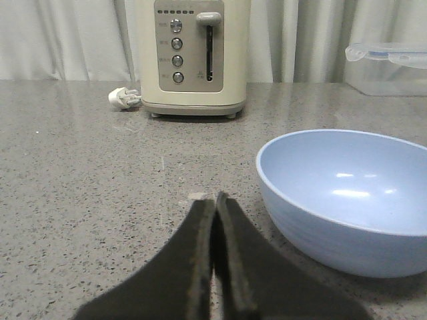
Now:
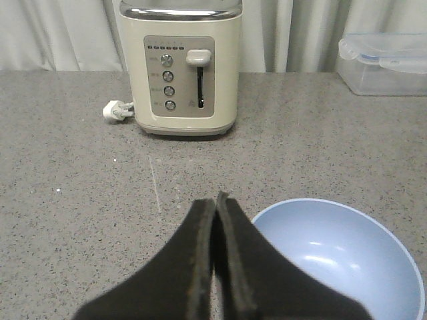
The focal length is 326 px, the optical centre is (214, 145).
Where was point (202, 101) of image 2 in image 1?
[211, 73]
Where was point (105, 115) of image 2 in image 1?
[110, 99]
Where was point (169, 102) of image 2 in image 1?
[177, 74]
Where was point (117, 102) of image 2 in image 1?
[123, 89]
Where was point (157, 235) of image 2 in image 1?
[159, 185]
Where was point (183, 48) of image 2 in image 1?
[192, 11]
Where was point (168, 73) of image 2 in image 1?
[177, 39]
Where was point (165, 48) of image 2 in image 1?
[175, 12]
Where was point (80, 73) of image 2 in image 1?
[89, 82]
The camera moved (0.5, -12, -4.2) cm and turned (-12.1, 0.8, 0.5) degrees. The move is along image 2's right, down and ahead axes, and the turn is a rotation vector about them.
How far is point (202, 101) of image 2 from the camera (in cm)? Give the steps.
Same point in image 1: (211, 73)
Lens distortion: small
With the camera's turn undone = (211, 73) rotated by (12.1, -0.8, -0.5) degrees = (205, -4)
Shift in y = -4 - 101 = -105 px
Pixels from centre = -4 - 145 = -149 px
Depth = (focal length × move down - pixels from centre × move ahead) / shift = (326 × (-12) - (-149) × (-4.2)) / (-105) = (-3912 - 625.8) / (-105) = -4537.8 / (-105) = 43.2 cm
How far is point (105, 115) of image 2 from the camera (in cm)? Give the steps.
Same point in image 1: (110, 99)
Lens distortion: small
With the camera's turn undone = (110, 99) rotated by (12.1, -0.8, -0.5) degrees = (98, 26)
Shift in y = 26 - 115 = -89 px
Pixels from centre = 26 - 145 = -119 px
Depth = (focal length × move down - pixels from centre × move ahead) / shift = (326 × (-12) - (-119) × (-4.2)) / (-89) = (-3912 - 499.8) / (-89) = -4411.8 / (-89) = 49.6 cm
